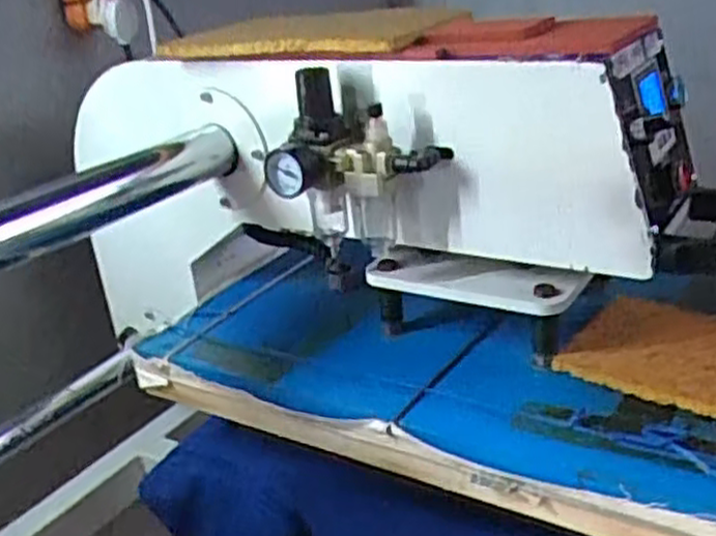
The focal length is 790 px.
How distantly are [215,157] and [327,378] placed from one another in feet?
0.806

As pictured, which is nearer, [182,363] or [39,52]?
[182,363]

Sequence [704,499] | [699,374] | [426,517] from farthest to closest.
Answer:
[426,517] > [699,374] > [704,499]

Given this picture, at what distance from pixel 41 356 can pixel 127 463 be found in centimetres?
17.7

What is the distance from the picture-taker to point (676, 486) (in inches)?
20.28

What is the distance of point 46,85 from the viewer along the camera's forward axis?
1096mm

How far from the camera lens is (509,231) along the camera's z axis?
24.77 inches

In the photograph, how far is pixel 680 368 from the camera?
2.046 ft

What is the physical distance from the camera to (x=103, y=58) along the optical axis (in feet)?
3.336

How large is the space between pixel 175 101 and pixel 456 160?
31.0 centimetres

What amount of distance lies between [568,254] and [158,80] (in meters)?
0.429

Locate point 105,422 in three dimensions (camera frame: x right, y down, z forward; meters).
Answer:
(-0.341, 0.209, 1.062)

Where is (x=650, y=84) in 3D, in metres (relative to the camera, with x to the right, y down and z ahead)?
(0.230, -0.145, 0.618)

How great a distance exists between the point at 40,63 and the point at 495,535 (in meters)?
0.851

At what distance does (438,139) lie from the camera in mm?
636

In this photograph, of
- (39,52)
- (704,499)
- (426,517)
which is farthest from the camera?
(39,52)

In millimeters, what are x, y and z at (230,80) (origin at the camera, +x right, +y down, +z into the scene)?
(-115, -170, 713)

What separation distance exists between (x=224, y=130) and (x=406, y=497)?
1.260 ft

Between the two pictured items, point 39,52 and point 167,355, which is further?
point 39,52

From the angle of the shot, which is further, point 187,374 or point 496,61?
point 187,374

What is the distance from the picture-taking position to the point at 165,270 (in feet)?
2.943

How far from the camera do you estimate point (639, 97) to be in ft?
1.943

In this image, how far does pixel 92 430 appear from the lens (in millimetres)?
1066
